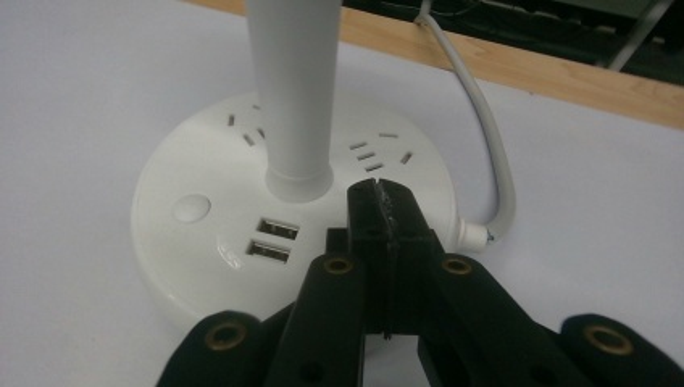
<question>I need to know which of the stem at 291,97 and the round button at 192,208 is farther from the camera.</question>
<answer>round button</answer>
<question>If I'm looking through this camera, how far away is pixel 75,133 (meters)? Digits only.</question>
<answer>0.176</answer>
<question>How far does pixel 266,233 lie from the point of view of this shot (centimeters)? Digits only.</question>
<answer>11.4</answer>
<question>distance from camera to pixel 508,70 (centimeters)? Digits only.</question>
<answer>28.2</answer>
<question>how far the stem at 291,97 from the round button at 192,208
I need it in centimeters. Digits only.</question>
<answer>5.4</answer>
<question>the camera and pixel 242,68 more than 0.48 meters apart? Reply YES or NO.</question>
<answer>NO.</answer>
